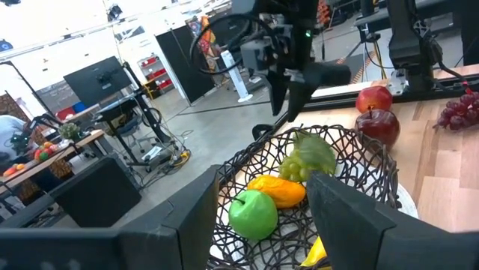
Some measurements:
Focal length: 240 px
### Tool tip moves 100 mm along its heading. Still short of the green apple at <253, 212> afterwards?
yes

### In the camera on the hand, the green apple at <253, 212> is how much up or down from the gripper center line? Tell me briefly.
Looks like 186 mm down.

